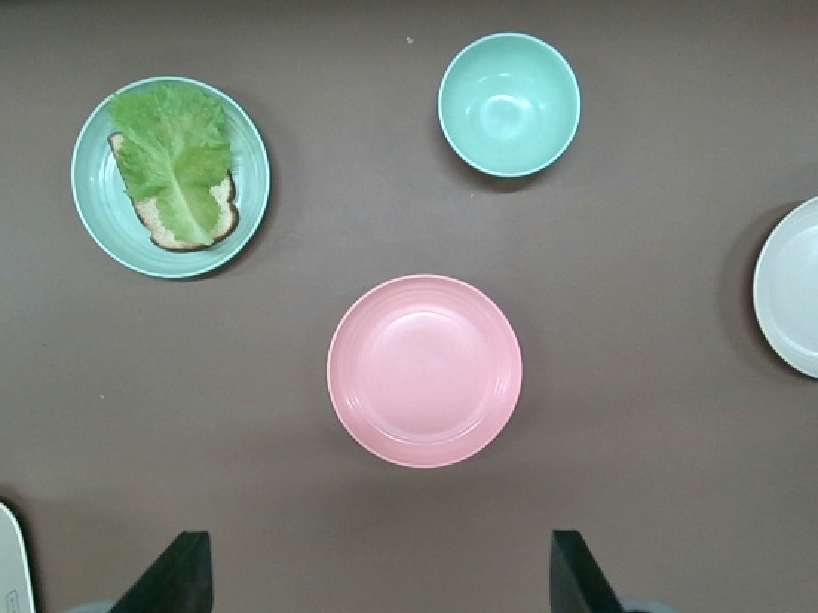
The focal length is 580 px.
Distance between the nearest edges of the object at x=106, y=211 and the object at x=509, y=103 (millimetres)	177 mm
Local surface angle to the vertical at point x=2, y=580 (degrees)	85°
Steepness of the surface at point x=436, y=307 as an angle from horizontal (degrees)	12°
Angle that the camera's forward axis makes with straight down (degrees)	2°
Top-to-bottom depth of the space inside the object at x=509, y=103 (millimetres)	32 mm
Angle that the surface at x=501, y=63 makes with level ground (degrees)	35°
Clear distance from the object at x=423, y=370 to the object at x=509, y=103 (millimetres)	109 mm
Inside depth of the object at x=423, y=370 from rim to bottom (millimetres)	16 mm
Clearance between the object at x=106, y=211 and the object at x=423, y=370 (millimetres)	124 mm
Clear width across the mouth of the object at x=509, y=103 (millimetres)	126 mm
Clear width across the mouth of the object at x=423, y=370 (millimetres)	180 mm
